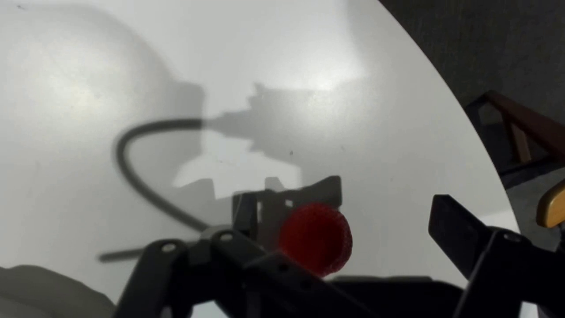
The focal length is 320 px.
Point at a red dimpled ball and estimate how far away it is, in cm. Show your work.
Location: (314, 235)
Edge pixels: (289, 216), (348, 258)
Apparent size = √((348 - 289)² + (258 - 216)²) = 72 px
Physical size ≈ 4.4 cm
Distance from the camera = focal length · physical size / apparent size = 320 · 4.4 / 72 = 19.6 cm
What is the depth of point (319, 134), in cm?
21.4
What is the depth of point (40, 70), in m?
0.174
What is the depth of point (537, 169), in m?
0.987
